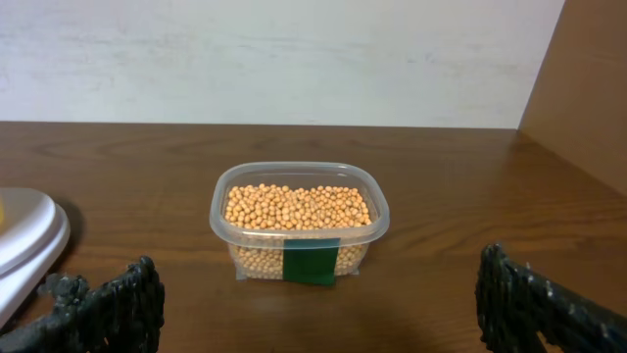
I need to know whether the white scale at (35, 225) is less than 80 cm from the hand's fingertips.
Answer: Yes.
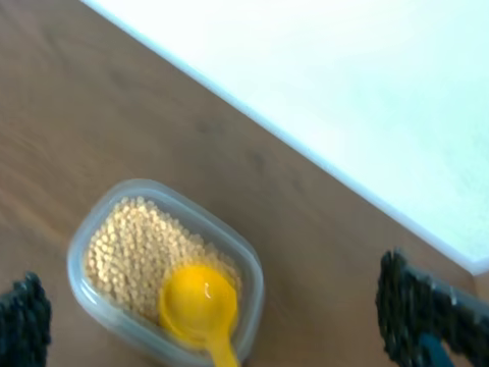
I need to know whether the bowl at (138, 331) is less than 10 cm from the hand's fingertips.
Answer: No.
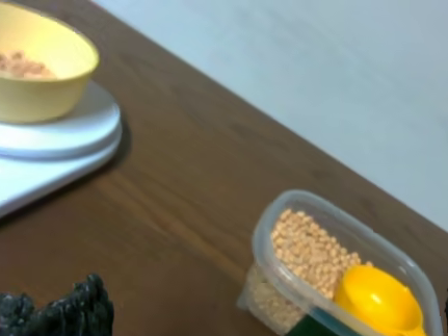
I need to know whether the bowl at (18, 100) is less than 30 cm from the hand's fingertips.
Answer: Yes.
